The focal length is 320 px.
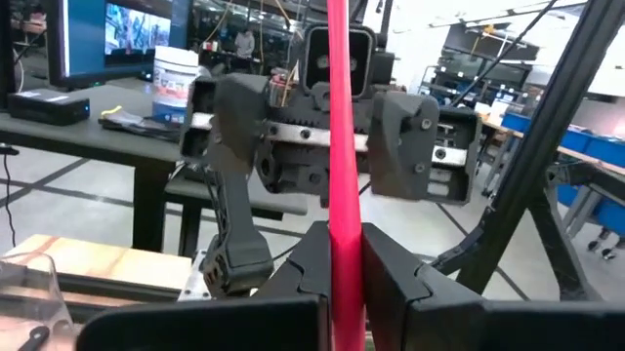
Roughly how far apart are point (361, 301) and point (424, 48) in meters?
5.302

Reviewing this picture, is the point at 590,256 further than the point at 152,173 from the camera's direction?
Yes

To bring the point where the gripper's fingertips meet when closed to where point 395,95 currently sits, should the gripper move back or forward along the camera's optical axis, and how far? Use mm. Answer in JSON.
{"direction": "forward", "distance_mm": 59}

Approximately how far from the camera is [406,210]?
3.368m

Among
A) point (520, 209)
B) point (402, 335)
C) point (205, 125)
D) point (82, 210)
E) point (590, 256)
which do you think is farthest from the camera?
point (590, 256)

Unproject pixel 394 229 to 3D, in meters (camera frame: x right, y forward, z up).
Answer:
(0.719, 2.879, -0.464)

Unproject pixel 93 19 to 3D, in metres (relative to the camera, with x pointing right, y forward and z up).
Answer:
(-0.473, 0.665, 0.339)

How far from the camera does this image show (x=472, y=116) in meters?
0.186

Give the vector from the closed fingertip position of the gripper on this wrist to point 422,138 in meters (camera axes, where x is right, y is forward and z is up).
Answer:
(0.049, 0.064, 0.041)

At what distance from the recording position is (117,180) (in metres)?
2.616

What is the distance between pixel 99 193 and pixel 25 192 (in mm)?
425

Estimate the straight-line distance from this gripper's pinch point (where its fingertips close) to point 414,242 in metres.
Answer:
2.798

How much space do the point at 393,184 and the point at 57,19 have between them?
2.380 feet

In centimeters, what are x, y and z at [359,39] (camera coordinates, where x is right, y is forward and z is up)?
(3.0, 20.9, 9.3)

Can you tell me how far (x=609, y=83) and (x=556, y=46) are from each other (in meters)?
0.788

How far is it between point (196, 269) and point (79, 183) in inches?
97.11

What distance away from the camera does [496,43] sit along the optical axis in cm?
457.8

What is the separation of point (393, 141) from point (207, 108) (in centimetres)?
13.5

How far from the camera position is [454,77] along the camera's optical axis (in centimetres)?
480.0

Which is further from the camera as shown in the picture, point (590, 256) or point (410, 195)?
point (590, 256)

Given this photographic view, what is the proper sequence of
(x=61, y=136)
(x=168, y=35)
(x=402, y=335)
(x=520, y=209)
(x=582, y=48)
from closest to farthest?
(x=402, y=335), (x=582, y=48), (x=520, y=209), (x=61, y=136), (x=168, y=35)

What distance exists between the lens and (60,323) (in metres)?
0.430

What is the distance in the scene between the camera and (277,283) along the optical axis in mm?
66

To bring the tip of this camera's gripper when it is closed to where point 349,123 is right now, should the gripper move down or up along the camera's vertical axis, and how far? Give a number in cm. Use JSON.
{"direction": "up", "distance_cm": 3.8}

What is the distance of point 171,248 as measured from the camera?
1.776 meters

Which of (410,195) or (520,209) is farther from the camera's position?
(520,209)

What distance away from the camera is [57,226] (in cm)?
193.9
